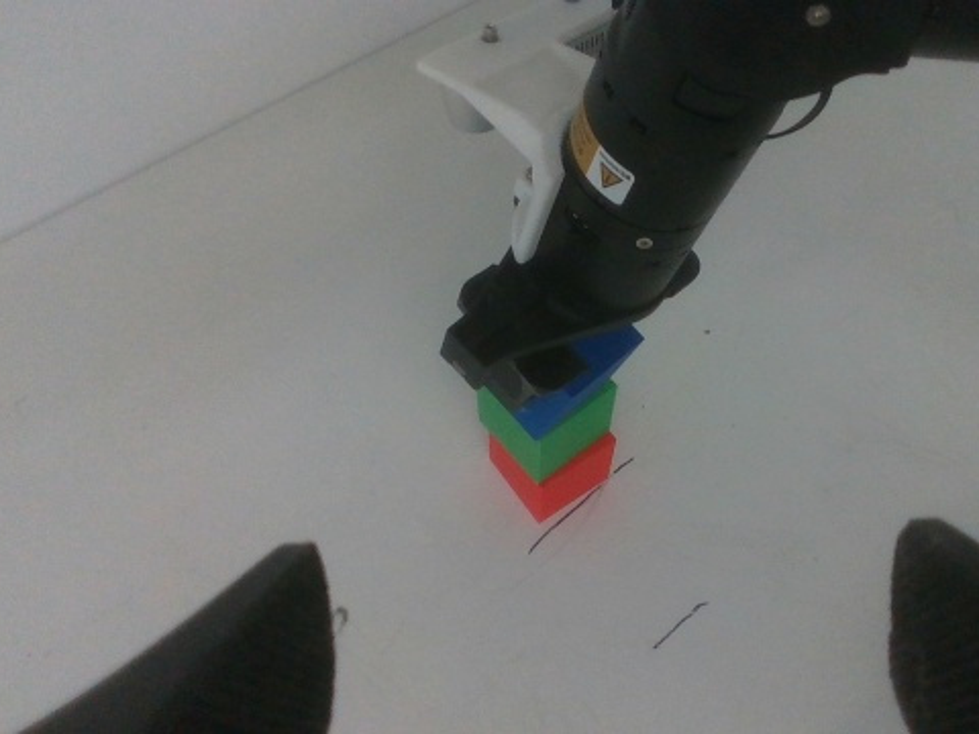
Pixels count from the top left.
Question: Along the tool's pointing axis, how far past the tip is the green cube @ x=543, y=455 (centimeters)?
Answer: Looking down the gripper's axis, the fingertips are behind the green cube @ x=543, y=455 by 29.0 centimeters.

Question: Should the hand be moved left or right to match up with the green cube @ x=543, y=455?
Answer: Relative to the gripper, the green cube @ x=543, y=455 is on the left.

